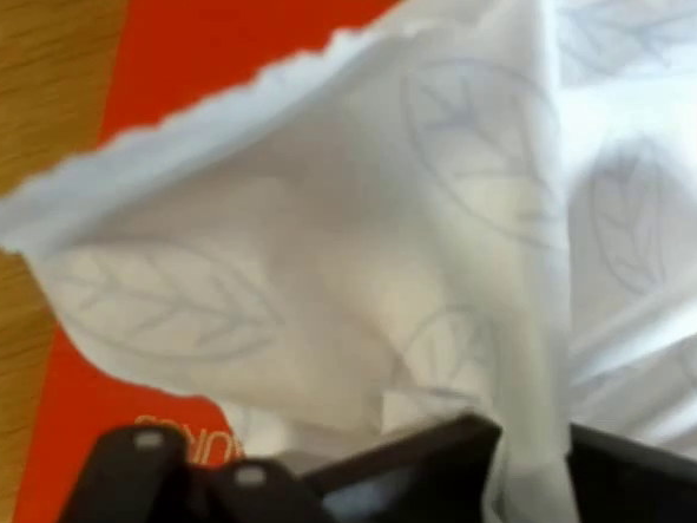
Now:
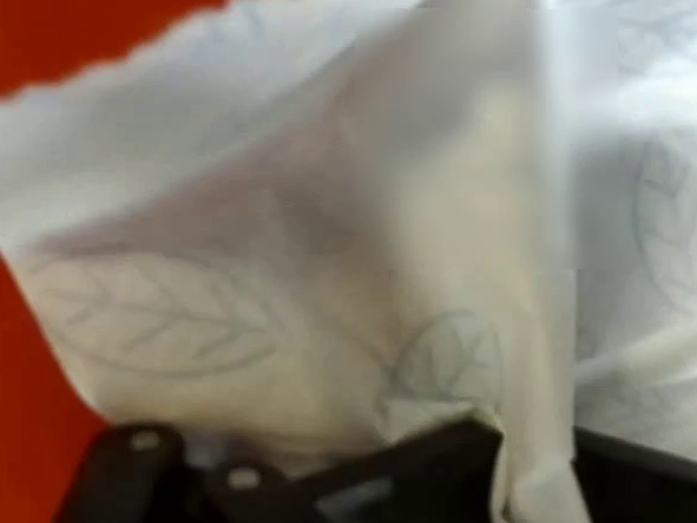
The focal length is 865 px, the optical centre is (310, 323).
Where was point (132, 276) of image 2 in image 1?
moved
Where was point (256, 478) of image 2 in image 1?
on the gripper
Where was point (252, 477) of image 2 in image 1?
on the gripper
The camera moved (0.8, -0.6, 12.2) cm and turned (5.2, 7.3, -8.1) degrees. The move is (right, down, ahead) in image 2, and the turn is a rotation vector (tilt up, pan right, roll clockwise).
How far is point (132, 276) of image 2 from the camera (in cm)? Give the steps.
Match in image 1: it moved, so can't triangulate
Depth by eye ≈ 14.1 cm
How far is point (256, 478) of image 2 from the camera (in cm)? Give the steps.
Match in image 1: it moves with the camera, so can't triangulate
Depth by eye ≈ 11.6 cm
